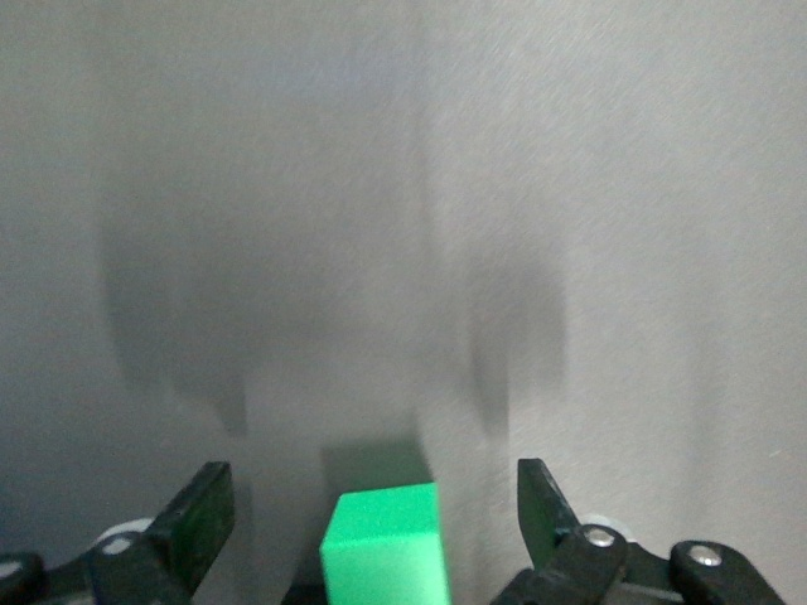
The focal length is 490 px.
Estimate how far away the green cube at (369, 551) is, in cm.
14.1
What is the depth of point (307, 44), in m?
0.160
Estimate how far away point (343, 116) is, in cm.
16.2
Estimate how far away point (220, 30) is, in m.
0.160
